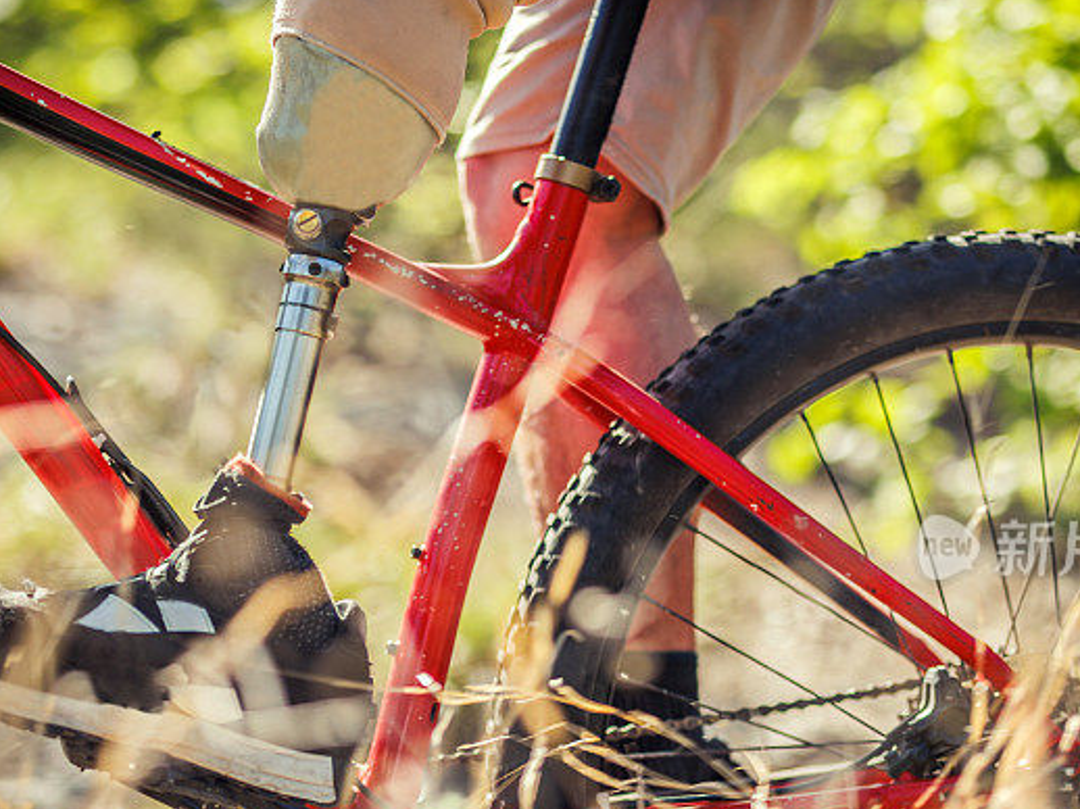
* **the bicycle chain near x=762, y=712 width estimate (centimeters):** 0.7
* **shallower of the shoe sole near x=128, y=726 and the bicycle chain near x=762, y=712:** shoe sole
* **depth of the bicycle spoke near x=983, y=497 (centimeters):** 111.7
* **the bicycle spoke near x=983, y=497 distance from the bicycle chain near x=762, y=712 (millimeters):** 228
